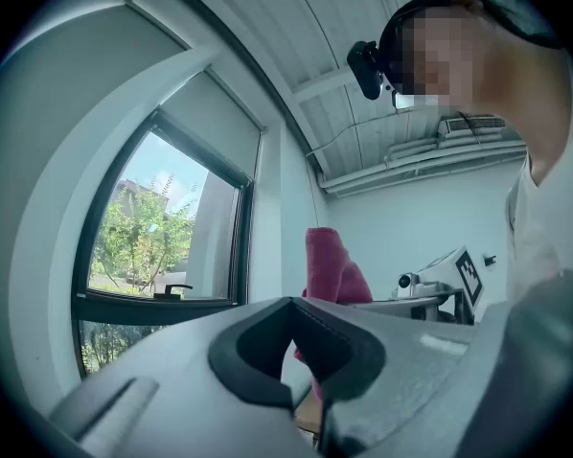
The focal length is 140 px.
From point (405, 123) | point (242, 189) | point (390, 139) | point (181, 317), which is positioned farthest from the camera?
point (390, 139)

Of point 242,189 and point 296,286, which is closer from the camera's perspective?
point 296,286

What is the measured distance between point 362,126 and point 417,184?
1.28 meters

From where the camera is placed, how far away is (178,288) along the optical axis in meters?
0.55

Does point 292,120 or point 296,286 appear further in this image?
point 292,120

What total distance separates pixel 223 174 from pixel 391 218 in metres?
2.18

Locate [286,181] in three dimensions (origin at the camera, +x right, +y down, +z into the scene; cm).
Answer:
(-0.4, -33.6, 99.1)

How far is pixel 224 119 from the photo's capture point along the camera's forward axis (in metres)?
0.82

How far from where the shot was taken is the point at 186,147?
2.034 ft

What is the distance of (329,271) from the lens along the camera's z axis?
0.382ft

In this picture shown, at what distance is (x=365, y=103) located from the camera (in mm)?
1174

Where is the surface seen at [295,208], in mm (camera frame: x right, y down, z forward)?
(66, -151, 1045)

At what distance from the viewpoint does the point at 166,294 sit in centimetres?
48.2

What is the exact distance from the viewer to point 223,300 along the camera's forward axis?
0.71 metres

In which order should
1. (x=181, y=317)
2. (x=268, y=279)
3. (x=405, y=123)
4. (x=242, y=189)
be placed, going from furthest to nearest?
(x=405, y=123) → (x=242, y=189) → (x=268, y=279) → (x=181, y=317)

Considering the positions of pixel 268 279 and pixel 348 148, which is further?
pixel 348 148

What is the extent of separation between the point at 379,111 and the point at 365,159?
2.655 feet

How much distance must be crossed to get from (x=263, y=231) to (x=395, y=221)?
1.96m

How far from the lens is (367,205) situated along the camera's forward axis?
204.6cm

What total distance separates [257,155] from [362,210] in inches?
68.39

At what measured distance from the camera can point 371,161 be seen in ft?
6.55

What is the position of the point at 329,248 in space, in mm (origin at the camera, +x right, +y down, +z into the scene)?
(37, 17, 124)

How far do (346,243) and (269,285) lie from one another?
1632mm
